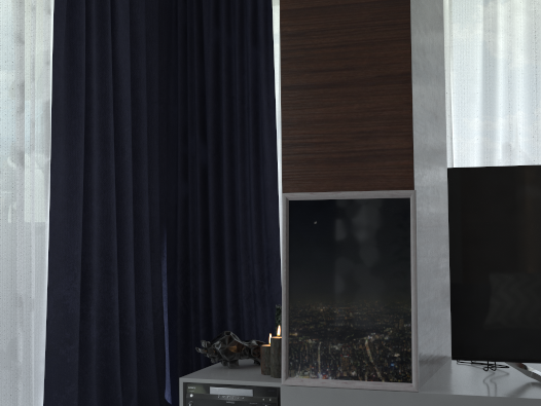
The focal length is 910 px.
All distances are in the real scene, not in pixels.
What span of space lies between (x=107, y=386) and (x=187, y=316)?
2.53 feet

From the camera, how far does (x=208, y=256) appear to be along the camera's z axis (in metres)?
5.07

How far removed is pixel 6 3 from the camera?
3.78m

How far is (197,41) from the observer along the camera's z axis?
5049mm

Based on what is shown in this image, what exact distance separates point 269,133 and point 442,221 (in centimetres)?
140

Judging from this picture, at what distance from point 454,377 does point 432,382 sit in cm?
14

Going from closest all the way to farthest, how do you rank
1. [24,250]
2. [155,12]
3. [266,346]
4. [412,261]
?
[412,261], [266,346], [24,250], [155,12]

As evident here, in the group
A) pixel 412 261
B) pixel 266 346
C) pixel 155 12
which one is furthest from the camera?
pixel 155 12

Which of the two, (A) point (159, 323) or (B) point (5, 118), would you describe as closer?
(B) point (5, 118)

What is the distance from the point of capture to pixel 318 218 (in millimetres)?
3335

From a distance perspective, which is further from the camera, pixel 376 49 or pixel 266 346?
pixel 266 346

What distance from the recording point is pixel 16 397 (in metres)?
3.76

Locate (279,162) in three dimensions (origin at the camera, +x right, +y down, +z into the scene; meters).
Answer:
(0.05, -0.22, 4.93)

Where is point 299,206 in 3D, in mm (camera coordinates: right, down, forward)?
(109, 11, 3361)

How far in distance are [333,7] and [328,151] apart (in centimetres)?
53

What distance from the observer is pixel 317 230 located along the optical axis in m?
3.33

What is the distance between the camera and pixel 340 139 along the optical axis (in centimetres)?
332

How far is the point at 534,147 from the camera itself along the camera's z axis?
4.50m

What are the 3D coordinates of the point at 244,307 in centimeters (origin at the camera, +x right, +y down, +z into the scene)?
(-14, 57, 493)

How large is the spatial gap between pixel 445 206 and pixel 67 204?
5.58 feet

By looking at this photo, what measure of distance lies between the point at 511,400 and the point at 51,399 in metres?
2.04

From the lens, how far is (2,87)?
3770mm
